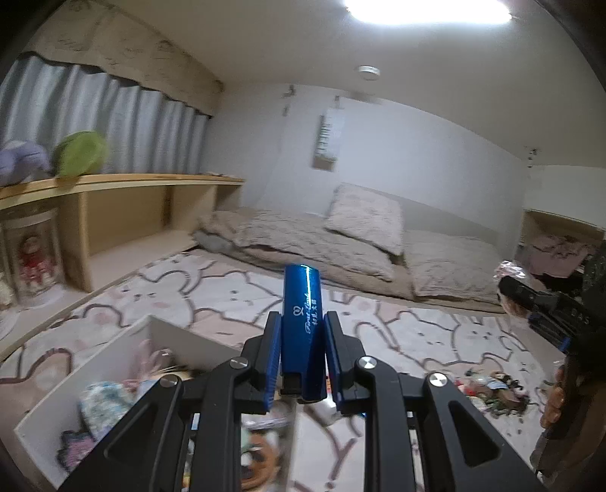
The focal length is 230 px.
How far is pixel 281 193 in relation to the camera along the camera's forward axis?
1288mm

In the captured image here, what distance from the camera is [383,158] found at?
3.773 ft

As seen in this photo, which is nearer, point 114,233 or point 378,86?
point 114,233

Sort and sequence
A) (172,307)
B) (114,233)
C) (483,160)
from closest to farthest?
1. (172,307)
2. (114,233)
3. (483,160)

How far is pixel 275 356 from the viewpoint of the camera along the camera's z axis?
0.09m

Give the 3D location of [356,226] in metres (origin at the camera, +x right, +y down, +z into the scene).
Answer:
(0.253, -0.148, 1.015)

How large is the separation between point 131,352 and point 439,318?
35.03 inches

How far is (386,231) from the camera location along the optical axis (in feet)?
3.34

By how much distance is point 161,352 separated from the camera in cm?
31.0

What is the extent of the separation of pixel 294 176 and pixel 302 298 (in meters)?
1.23

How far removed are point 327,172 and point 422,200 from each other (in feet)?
1.89

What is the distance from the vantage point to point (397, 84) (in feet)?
2.73

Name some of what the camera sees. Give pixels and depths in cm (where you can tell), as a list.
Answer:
- bag (509, 271)
- shiny blue metal case (303, 325): 11.3 cm
- white box (113, 352): 21.8 cm
- low wooden shelf (113, 189)

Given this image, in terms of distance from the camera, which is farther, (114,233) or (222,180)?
(222,180)

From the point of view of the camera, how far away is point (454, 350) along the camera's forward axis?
1.811 ft

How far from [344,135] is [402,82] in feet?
1.49

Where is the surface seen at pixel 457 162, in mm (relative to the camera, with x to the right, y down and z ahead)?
(951, -584, 1082)

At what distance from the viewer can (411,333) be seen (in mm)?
628
